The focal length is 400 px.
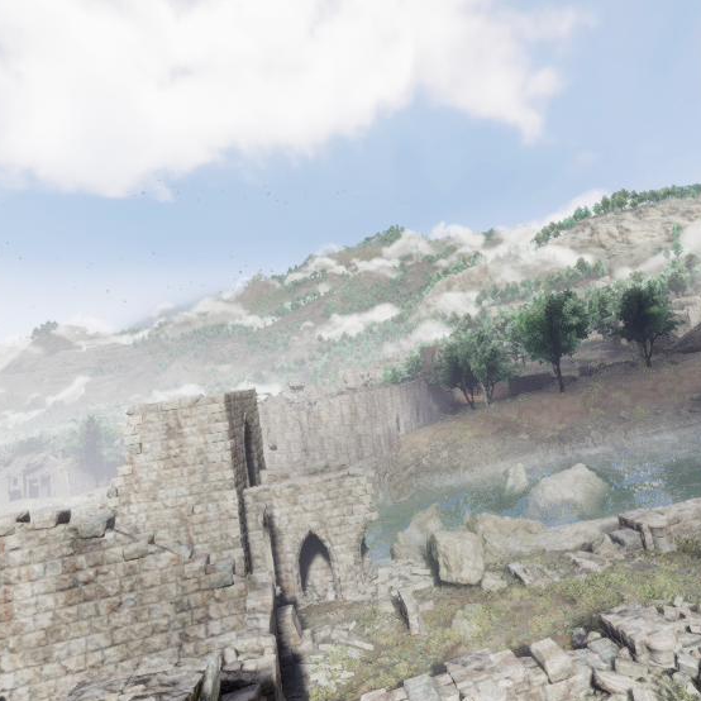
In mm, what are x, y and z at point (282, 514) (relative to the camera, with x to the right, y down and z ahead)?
(-3070, 7632, 19059)

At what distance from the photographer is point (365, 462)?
41762 mm

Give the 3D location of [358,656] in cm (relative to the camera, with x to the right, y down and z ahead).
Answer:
(31, 1012, 1356)

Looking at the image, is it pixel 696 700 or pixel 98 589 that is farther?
pixel 98 589

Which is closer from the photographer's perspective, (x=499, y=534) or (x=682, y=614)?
(x=682, y=614)

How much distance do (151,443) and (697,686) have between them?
19.4 meters

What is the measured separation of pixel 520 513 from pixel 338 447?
22.4 meters

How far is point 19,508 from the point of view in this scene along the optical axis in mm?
70045

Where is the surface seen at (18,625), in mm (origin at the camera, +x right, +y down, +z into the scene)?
(-9723, 8125, 12570)

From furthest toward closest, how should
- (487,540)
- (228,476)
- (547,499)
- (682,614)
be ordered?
1. (547,499)
2. (487,540)
3. (228,476)
4. (682,614)

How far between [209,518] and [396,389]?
34.5 m

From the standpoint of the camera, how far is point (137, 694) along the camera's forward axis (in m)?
4.66

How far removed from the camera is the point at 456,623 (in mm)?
13633

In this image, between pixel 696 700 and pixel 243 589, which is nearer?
pixel 696 700

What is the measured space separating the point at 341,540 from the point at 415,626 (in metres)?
5.60

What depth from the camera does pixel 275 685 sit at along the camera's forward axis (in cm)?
865

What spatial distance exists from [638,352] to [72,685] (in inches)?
3102

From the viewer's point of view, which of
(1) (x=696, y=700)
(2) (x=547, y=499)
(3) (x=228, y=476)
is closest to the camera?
(1) (x=696, y=700)

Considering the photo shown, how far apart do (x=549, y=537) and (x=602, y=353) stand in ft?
233

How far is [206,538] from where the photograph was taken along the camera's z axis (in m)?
17.9

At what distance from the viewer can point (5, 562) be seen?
500 inches

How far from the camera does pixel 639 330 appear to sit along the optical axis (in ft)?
155

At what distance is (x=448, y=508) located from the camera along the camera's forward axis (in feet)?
110
